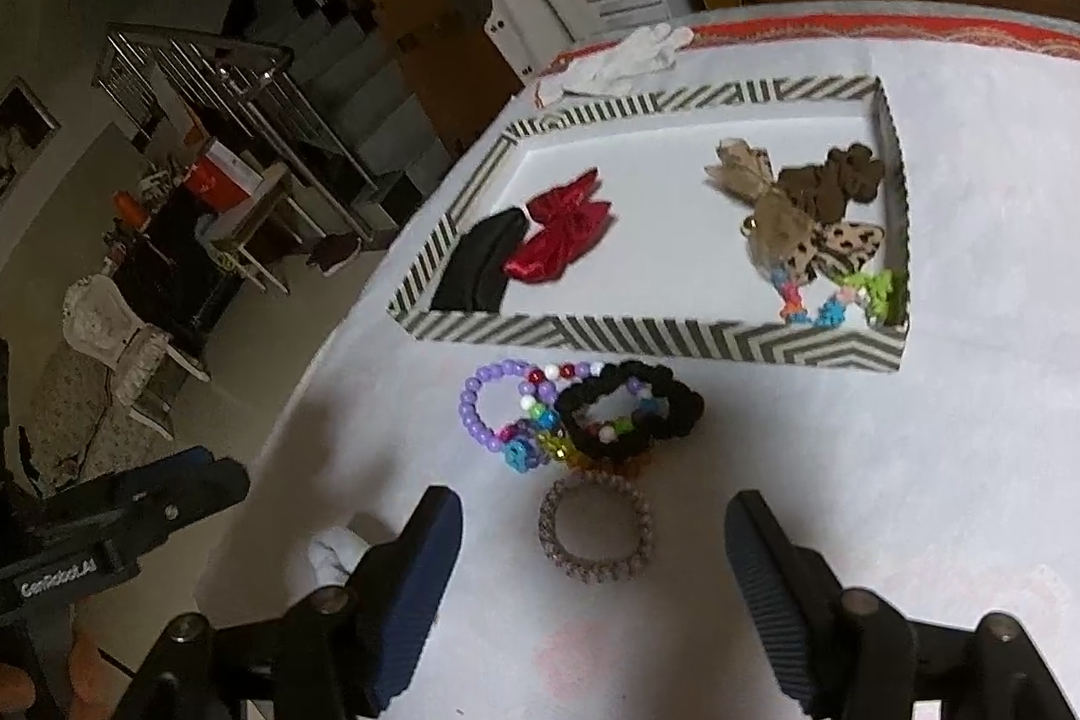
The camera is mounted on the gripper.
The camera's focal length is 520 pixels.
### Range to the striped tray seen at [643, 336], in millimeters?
265 millimeters from the camera.

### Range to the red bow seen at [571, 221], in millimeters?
344 millimeters from the camera.

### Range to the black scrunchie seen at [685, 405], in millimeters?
246 millimeters from the camera.

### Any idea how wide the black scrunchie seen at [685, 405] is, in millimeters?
Around 64 millimeters across.

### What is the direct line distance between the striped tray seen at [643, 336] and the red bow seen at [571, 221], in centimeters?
I get 12.1 centimeters.

